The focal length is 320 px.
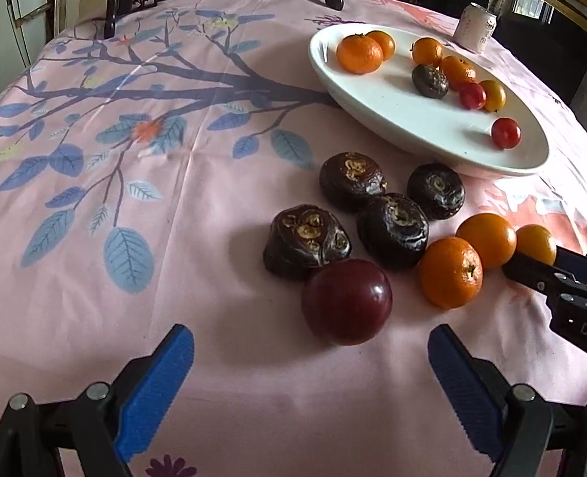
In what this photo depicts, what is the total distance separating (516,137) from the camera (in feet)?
0.743

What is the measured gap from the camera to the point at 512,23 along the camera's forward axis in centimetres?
152.5

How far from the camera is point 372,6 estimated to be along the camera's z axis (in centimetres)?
48.0

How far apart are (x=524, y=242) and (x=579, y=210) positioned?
15.8cm

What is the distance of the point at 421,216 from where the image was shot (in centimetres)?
16.8

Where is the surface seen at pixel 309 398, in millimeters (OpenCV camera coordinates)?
(7, 71, 127)

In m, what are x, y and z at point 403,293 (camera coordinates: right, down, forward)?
(0.058, 0.029, 0.160)

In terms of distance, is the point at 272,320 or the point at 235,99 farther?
the point at 235,99

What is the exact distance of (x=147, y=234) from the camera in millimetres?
162

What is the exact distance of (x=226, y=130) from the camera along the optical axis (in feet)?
0.706

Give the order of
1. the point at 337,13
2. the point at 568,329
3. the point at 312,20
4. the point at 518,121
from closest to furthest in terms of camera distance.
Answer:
the point at 568,329 < the point at 518,121 < the point at 312,20 < the point at 337,13

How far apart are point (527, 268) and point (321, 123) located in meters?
0.178

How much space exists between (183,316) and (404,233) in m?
0.118

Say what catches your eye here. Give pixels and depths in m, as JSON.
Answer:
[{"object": "yellow-orange fruit", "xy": [536, 242], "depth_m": 0.159}, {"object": "dark red plum", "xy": [347, 300], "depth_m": 0.122}]

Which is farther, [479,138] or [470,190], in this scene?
[479,138]

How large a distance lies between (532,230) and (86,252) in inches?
10.78

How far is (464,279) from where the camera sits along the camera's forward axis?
5.54 inches

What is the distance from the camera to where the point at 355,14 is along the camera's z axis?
430 mm
